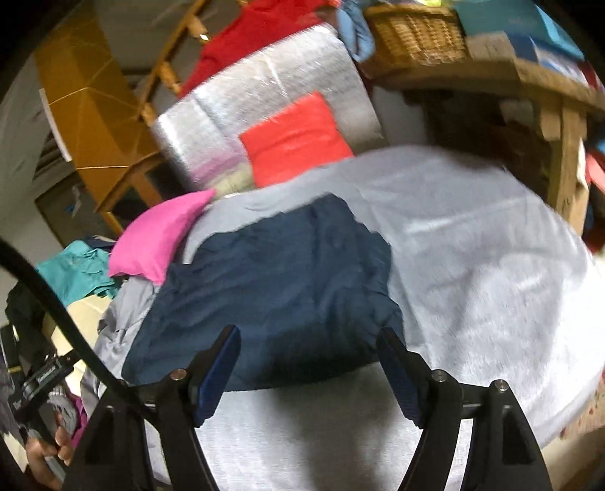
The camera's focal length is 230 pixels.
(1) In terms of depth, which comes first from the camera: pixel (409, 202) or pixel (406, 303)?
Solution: pixel (406, 303)
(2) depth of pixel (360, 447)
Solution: 16.1 centimetres
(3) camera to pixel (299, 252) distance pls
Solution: 34.3 centimetres
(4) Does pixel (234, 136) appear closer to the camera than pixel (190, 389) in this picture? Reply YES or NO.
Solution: NO
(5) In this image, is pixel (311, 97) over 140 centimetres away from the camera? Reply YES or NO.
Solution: NO
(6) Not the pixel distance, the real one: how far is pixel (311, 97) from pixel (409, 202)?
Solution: 75.2 centimetres
